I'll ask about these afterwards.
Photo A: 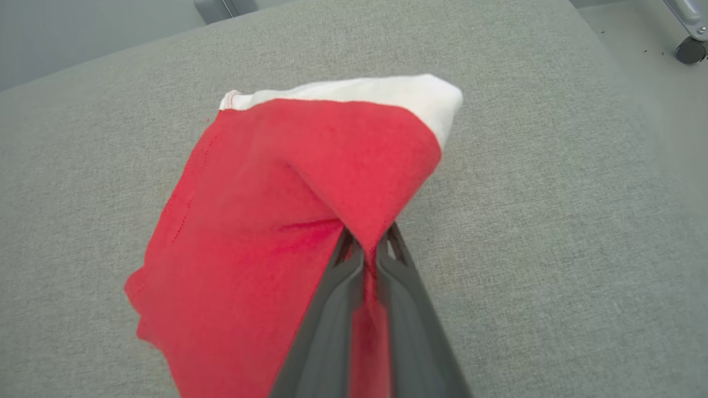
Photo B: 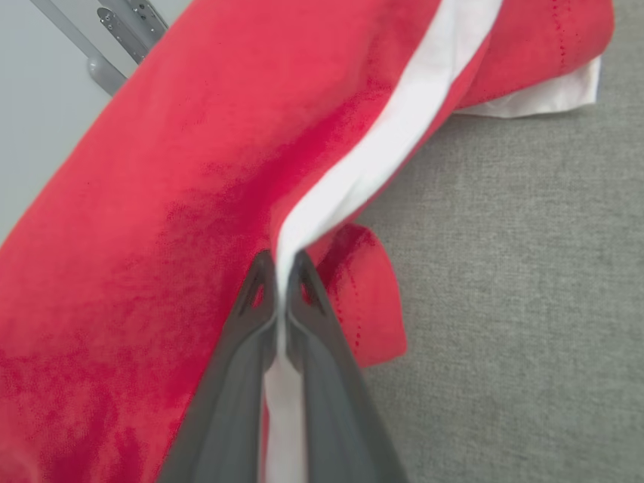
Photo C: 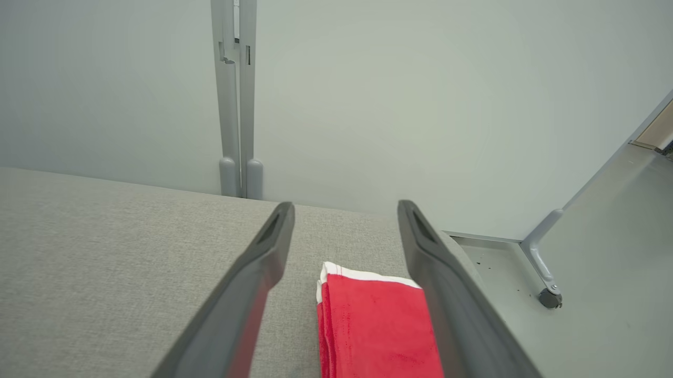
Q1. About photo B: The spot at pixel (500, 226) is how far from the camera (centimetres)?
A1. 11.8 centimeters

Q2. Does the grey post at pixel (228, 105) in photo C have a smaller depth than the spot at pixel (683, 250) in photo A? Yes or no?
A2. no

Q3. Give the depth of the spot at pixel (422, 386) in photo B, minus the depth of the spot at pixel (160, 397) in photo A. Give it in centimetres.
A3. -6.1 centimeters

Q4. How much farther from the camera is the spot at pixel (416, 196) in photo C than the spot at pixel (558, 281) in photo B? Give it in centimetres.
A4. 59.3 centimeters

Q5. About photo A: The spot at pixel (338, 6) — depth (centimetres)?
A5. 26.1 centimeters

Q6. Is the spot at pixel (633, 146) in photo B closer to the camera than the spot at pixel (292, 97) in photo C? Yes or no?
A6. yes

